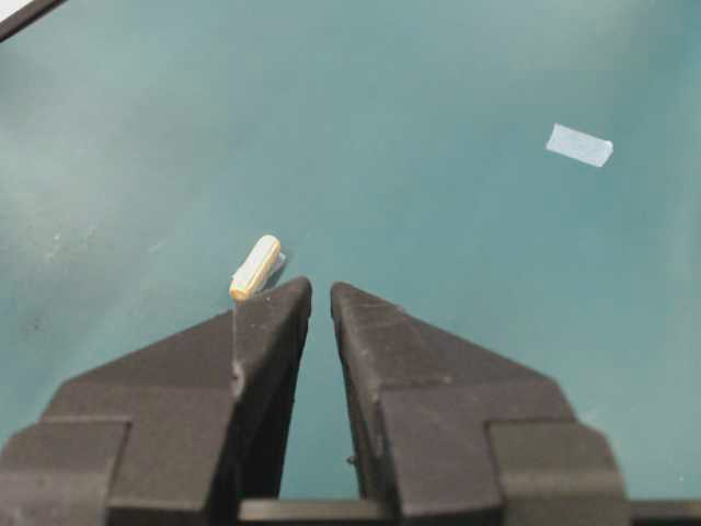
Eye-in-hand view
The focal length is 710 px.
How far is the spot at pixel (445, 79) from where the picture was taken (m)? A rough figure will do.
0.33m

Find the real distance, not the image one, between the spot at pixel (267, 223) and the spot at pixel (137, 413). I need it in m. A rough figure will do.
0.19m

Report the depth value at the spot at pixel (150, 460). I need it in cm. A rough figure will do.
7cm

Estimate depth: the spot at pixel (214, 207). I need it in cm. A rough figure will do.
26cm

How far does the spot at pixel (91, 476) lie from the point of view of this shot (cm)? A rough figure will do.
7cm

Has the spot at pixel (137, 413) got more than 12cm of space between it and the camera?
no

